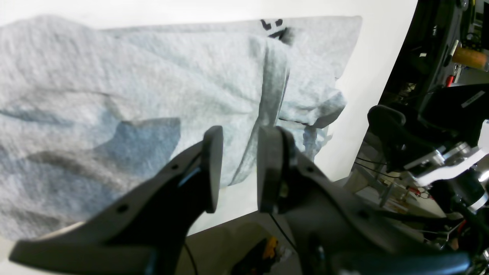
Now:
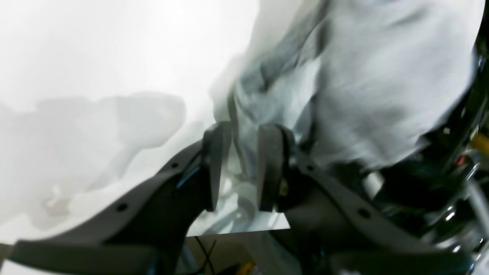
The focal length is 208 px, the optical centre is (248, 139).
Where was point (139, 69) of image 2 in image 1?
out of view
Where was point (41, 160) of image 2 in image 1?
out of view
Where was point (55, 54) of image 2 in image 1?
out of view
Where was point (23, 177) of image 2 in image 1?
out of view
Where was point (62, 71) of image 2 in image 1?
out of view
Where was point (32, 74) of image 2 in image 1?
out of view
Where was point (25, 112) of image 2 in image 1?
out of view
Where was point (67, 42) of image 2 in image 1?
out of view
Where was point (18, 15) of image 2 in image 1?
out of view
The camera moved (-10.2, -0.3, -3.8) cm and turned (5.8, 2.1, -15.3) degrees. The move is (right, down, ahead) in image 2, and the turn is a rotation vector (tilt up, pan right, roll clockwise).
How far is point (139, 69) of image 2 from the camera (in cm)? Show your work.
Same point in image 1: out of view, so can't triangulate
Depth by eye ~ 15.2 cm
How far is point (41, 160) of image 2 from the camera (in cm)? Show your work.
Same point in image 1: out of view, so can't triangulate
Depth by eye ~ 14.7 cm
